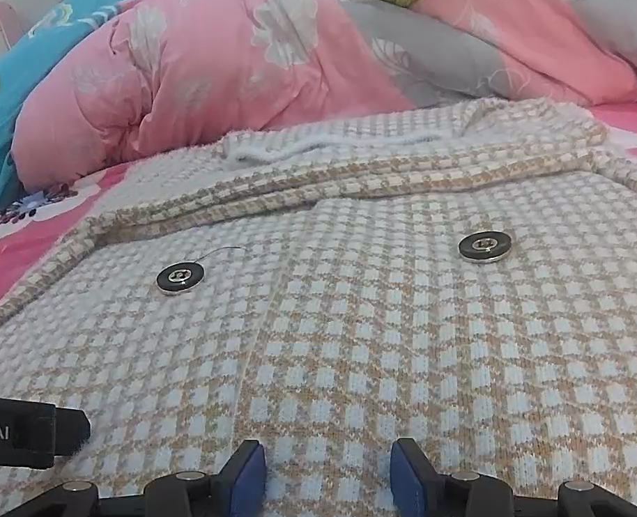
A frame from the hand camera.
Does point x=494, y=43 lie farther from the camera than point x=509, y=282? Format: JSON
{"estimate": true}
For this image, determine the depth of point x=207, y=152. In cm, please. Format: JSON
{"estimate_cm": 52.5}
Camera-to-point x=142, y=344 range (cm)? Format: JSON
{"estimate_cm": 22.9}
